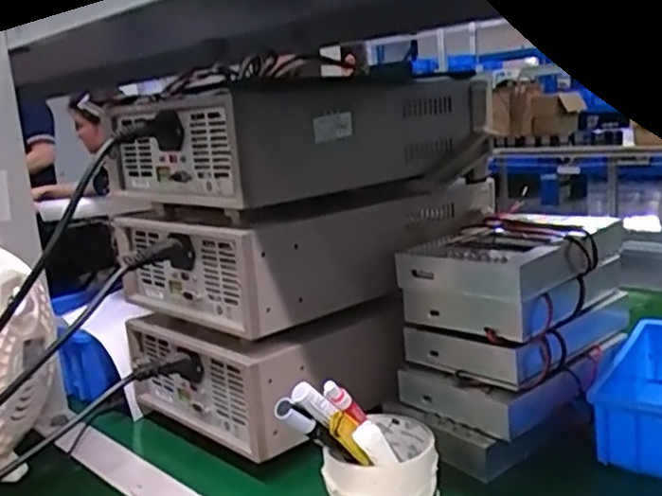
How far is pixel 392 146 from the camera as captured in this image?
25.66 inches

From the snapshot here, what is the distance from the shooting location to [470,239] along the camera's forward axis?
2.184ft

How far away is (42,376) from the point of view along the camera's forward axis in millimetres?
637

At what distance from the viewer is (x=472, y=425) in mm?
587

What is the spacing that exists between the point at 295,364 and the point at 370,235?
141mm

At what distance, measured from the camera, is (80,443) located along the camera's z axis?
26.63 inches

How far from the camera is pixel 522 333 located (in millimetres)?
559

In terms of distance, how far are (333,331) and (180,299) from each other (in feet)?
0.49

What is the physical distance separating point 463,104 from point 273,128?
0.850 feet

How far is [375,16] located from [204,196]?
0.51 meters

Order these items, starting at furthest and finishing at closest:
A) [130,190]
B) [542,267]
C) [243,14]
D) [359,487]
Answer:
[243,14], [130,190], [542,267], [359,487]

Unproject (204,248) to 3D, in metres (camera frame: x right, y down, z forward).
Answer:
(-0.110, 0.000, 0.602)

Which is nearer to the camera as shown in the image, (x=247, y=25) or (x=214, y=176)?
(x=214, y=176)

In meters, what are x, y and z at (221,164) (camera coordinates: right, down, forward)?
(-0.092, -0.070, 0.578)

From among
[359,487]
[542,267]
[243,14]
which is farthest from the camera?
[243,14]

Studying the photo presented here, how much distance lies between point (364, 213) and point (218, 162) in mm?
144

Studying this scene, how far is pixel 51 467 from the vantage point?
634 mm

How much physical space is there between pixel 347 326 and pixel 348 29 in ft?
1.66

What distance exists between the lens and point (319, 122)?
1.906ft

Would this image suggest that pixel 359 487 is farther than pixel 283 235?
No

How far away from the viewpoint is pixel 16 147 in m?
0.74

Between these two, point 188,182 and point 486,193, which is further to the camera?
point 486,193

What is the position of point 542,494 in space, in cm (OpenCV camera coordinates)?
(18.3, 21.4, 60.1)
